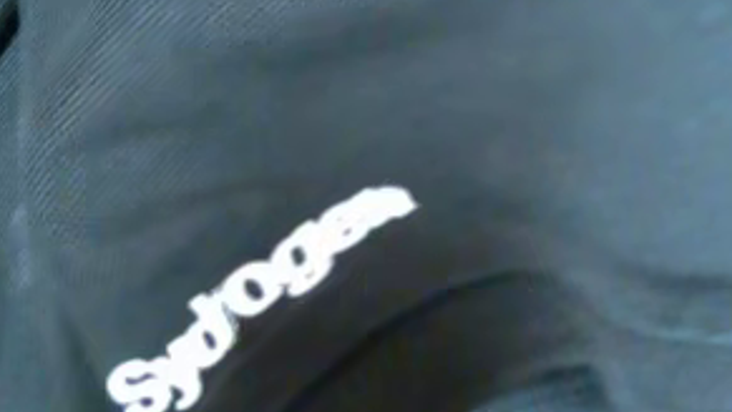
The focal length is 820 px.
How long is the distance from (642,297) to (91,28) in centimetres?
10.1

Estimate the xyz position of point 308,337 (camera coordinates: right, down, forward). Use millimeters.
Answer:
(-9, 22, 132)

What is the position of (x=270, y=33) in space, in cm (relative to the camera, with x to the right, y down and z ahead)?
(-1.6, -2.8, 13.5)

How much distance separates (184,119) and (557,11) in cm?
6.4

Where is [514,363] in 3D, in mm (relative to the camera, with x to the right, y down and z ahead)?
(24, 25, 130)

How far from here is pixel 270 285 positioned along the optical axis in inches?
5.20

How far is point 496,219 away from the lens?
0.445ft

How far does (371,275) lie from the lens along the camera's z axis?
133 millimetres

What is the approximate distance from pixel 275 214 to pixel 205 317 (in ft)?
0.067

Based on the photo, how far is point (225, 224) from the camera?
5.25 inches

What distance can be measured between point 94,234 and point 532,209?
0.072 m

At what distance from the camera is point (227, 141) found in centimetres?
13.4

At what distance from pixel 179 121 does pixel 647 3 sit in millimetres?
80

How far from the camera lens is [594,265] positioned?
136 millimetres

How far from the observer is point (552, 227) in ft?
0.448

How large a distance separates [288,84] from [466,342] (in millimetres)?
51

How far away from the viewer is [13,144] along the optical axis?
0.141 metres

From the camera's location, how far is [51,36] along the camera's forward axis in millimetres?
136
